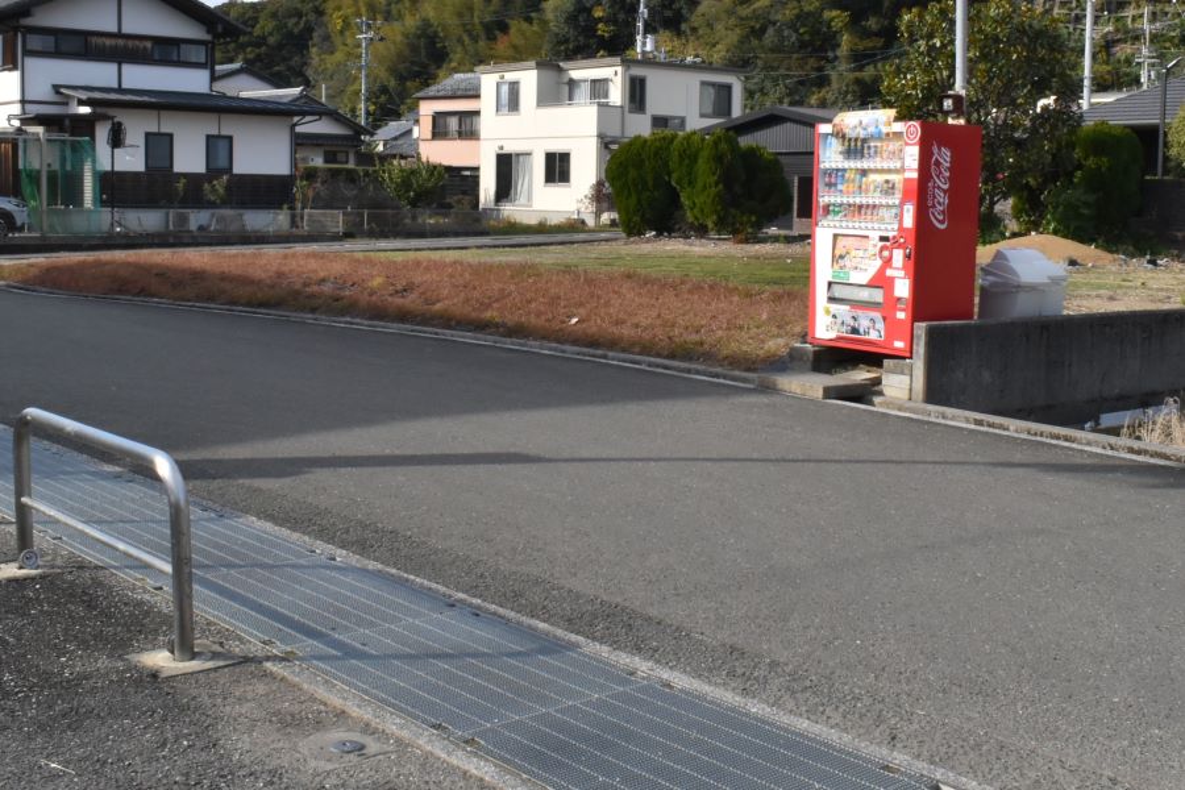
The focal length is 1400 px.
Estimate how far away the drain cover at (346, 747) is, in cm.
465.6
